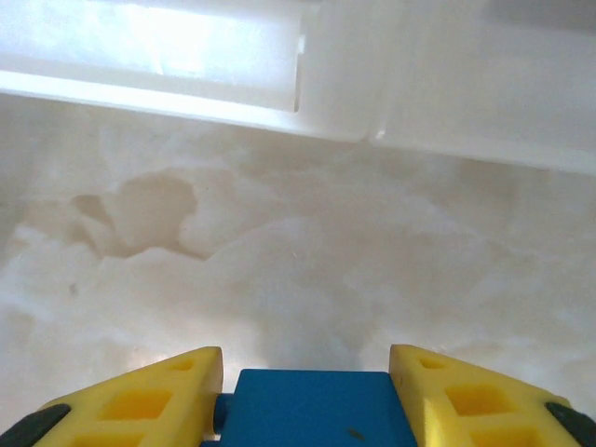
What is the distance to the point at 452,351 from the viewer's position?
0.117 m

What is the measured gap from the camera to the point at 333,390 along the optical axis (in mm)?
80

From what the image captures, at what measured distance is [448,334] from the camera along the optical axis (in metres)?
0.117

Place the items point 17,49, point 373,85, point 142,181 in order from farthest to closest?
point 142,181
point 373,85
point 17,49

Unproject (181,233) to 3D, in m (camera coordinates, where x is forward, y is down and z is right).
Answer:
(0.116, 0.002, -0.037)

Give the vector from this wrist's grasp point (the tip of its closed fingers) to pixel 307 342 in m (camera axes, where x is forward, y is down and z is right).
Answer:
(0.026, 0.002, 0.003)

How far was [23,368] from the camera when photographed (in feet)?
0.414

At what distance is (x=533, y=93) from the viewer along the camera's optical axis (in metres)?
0.103

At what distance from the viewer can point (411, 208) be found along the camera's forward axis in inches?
4.37

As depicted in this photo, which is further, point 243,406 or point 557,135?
point 557,135

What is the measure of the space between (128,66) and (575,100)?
4.60 inches

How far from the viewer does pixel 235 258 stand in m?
0.116

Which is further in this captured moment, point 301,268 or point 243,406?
point 301,268

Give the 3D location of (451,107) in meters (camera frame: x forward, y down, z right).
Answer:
(0.106, -0.035, 0.044)

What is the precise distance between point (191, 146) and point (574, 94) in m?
0.112

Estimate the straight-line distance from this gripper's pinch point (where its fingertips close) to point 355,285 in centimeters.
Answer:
3.3

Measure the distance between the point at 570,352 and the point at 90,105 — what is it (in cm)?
16.9

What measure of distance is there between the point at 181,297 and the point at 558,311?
12.0 cm

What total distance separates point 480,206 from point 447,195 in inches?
0.41

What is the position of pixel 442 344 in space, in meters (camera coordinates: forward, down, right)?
(0.117, 0.037, 0.046)

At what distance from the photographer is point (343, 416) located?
73mm

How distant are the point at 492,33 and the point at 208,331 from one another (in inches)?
4.83

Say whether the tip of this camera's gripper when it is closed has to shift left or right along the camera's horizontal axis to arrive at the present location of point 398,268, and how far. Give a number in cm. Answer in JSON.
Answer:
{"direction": "right", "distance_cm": 3.0}

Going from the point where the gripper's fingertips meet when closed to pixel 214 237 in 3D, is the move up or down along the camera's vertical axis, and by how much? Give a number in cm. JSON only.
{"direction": "up", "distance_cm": 3.2}

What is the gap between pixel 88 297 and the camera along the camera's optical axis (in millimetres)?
121

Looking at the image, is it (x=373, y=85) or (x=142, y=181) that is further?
(x=142, y=181)

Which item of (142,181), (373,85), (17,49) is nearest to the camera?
(17,49)
